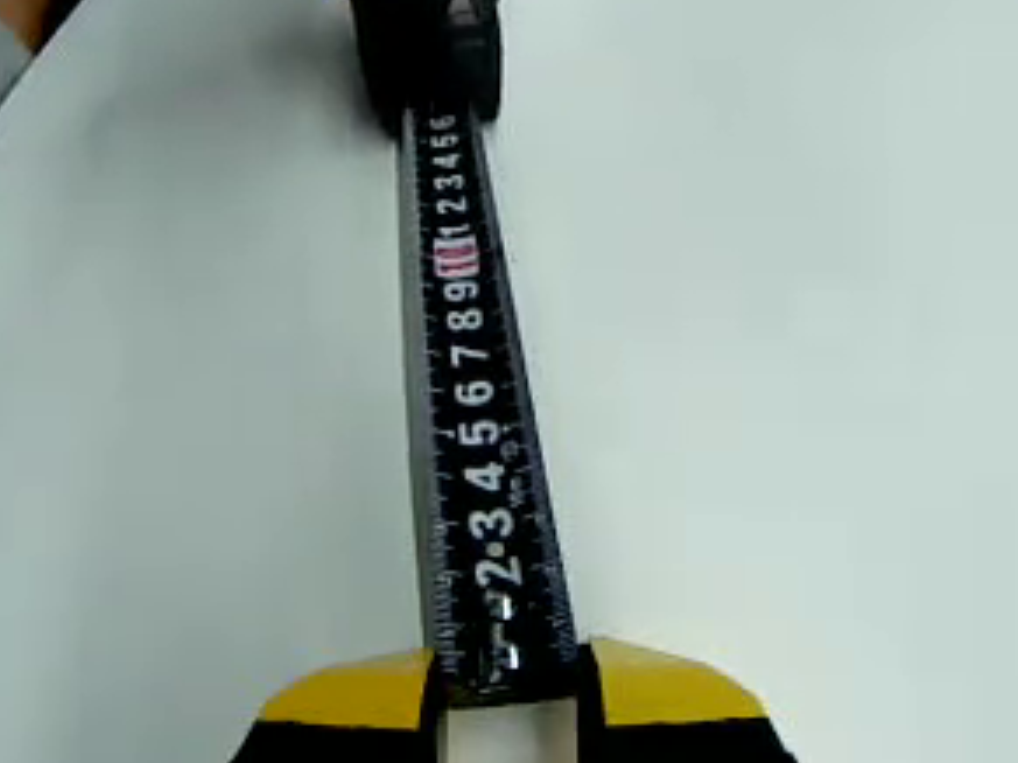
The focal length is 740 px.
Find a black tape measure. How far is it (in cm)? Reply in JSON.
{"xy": [498, 600], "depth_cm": 11.4}
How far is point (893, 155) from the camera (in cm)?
20.7
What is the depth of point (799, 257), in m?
0.183
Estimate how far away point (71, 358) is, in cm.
18.5
